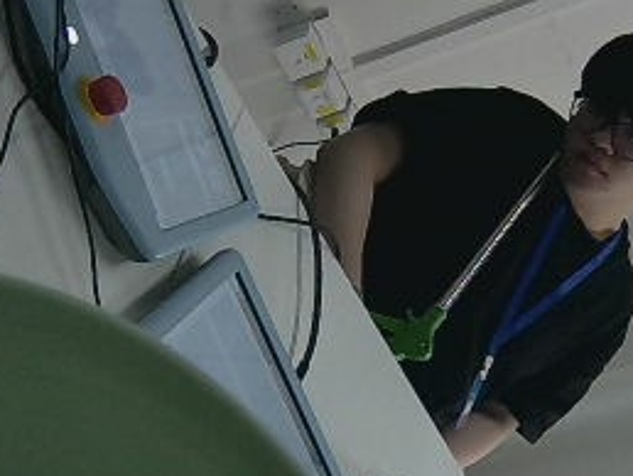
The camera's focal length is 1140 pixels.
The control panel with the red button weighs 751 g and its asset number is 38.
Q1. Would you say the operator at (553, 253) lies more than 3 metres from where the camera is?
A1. no

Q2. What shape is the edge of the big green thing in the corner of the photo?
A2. Its edge is a smooth, rounded curve.

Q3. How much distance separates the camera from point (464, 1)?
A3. approx. 2.37 metres

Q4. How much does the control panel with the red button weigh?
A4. The control panel with the red button weighs 751 g.

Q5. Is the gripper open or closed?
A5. It's not possible to tell, because no fingers or jaws can be clearly made out in the photo.

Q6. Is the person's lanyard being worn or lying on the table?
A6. Being worn

